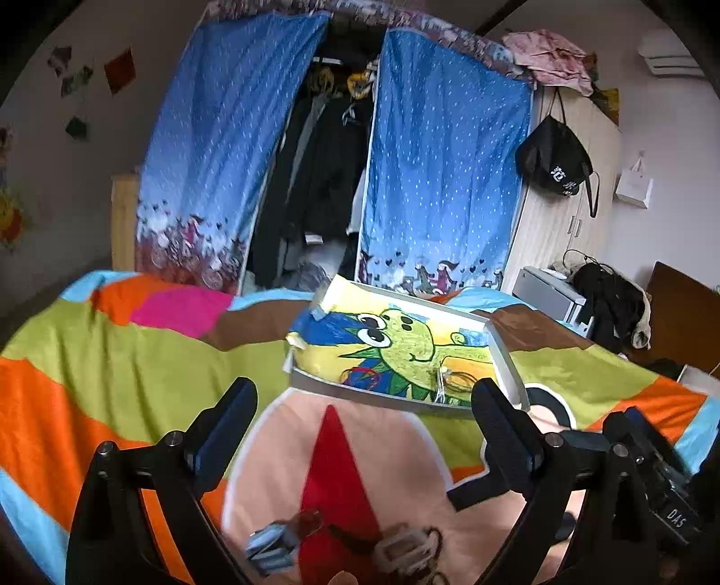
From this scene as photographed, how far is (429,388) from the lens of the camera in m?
0.378

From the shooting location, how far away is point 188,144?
0.822 m

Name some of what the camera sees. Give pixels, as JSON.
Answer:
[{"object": "colourful bedspread", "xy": [113, 360]}, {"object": "dark cord", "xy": [432, 565]}]

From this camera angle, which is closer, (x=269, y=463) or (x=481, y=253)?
(x=269, y=463)

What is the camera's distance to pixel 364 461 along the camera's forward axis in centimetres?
29.4

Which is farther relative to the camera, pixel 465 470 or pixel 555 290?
pixel 555 290

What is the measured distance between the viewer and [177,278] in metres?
1.025

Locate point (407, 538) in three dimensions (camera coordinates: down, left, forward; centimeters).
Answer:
(26.1, -5.1, 22.0)

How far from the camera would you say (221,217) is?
3.082ft

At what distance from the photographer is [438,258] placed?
1073 mm

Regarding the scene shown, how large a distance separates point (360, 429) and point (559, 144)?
1.247 meters

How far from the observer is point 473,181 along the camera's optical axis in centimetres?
96.1

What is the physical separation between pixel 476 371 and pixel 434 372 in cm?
9.2

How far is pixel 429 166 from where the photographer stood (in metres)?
0.955

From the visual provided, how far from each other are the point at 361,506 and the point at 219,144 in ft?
3.769

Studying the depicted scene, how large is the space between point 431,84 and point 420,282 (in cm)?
83.1

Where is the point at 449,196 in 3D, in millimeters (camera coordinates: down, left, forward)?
(-420, -345, 993)

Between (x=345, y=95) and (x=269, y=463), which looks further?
(x=345, y=95)
